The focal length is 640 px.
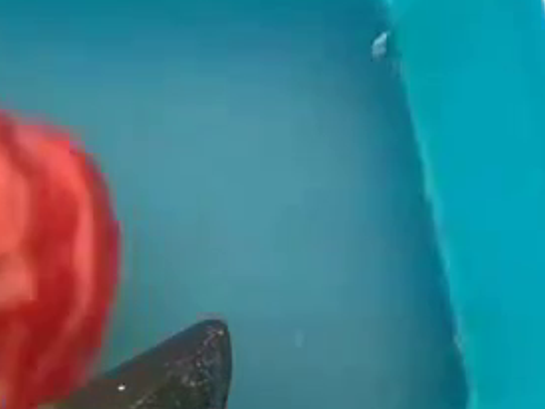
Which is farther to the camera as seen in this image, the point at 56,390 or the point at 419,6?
the point at 419,6

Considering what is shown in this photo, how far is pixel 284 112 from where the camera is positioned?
223 mm

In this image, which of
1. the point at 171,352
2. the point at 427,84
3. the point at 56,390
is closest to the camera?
the point at 171,352

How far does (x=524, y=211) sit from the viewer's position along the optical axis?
184 mm

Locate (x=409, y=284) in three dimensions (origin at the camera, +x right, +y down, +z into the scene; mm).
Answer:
(47, 27, 212)

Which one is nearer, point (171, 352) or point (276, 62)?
point (171, 352)

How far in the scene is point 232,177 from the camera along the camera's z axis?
211mm

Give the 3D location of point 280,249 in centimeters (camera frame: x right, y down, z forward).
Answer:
(0.3, 1.4, 20.6)

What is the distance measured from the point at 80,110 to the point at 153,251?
0.159 ft

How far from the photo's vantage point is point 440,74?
21.9 centimetres

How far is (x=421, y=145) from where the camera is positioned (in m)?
0.229

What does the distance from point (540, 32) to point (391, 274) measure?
0.294 ft

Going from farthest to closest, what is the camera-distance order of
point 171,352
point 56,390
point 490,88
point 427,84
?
point 427,84, point 490,88, point 56,390, point 171,352

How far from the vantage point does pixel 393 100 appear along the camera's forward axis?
233 millimetres

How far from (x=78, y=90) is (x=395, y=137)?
105 mm

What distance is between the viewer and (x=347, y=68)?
23.3cm

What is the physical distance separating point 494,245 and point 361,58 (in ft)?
0.283

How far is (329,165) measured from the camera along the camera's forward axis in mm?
220

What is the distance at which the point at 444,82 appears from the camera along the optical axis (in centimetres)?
21.7

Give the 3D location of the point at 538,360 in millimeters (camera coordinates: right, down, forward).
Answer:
(79, 46, 179)

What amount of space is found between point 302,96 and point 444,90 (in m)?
0.050
